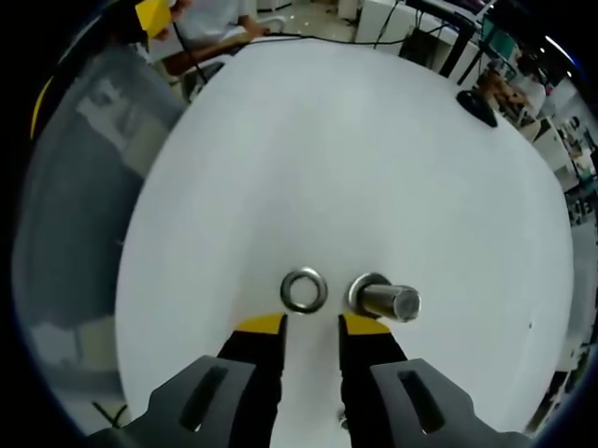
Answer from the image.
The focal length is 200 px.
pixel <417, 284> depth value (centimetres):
14.4
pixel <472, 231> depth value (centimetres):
15.7
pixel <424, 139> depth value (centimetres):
18.5
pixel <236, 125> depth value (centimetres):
18.4
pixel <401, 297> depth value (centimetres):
8.2
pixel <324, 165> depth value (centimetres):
17.0
